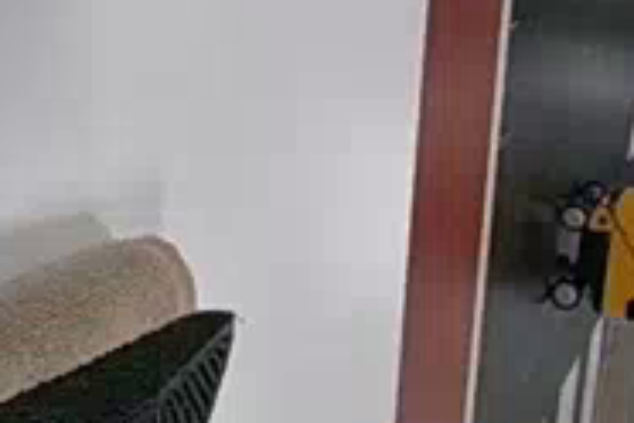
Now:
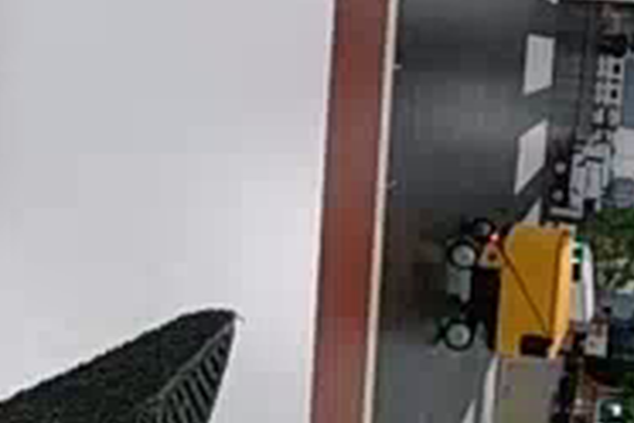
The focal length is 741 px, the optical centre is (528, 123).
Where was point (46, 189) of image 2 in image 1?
[137, 142]
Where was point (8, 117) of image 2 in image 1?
[101, 73]
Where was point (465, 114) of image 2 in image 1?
[580, 76]
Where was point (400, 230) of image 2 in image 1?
[512, 188]
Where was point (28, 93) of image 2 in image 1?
[121, 50]
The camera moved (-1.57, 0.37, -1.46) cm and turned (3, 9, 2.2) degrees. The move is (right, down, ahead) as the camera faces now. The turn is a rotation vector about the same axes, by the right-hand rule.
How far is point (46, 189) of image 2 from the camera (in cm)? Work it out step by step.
Match in image 1: (137, 142)
Lens distortion: too large to triangulate
Estimated depth ≈ 28.0 cm
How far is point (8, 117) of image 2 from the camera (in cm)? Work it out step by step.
Match in image 1: (101, 73)
Lens distortion: too large to triangulate
Estimated depth ≈ 25.9 cm
